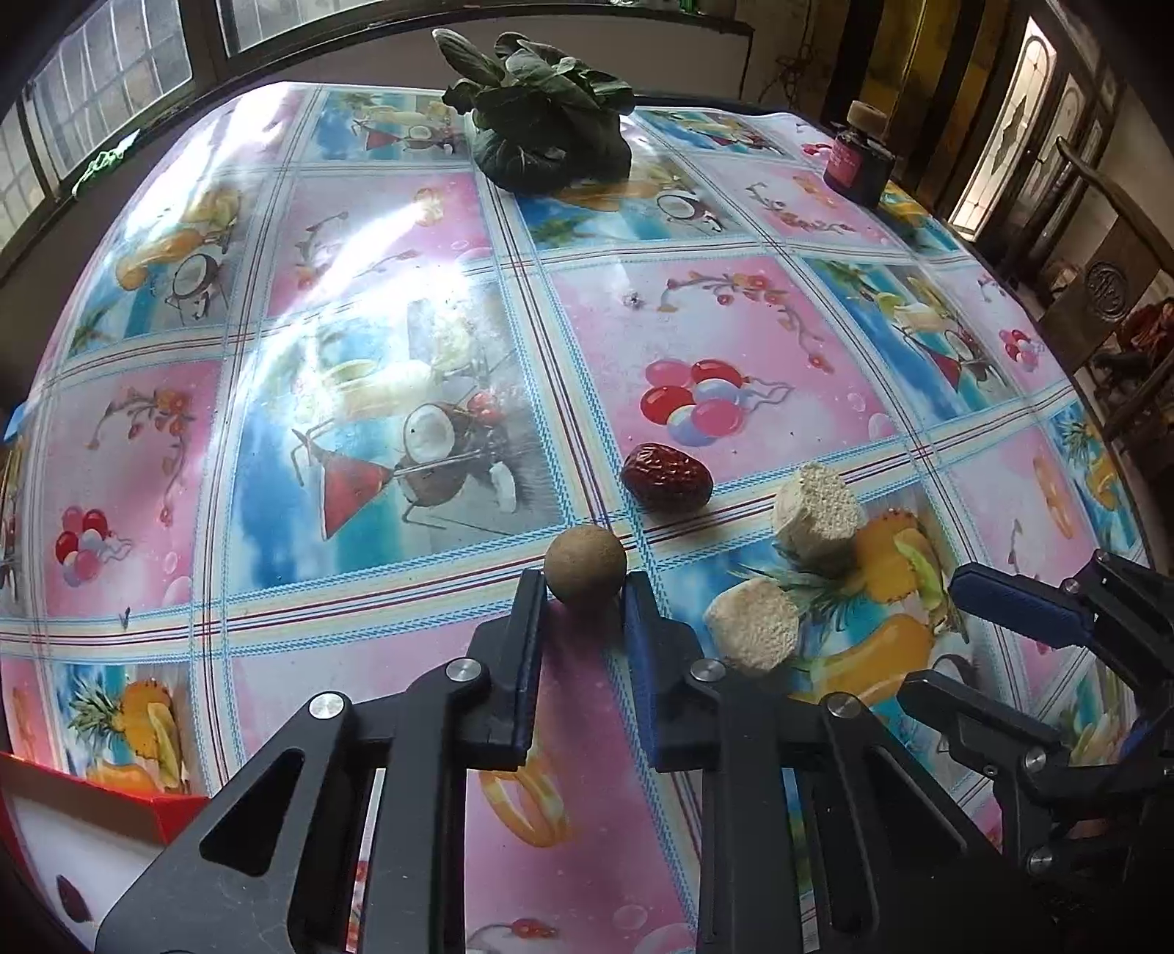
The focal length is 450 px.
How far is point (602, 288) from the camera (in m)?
0.195
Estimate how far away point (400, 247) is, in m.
0.212
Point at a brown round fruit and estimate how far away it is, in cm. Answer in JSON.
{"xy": [585, 568], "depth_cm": 11.5}
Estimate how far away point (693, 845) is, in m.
0.096
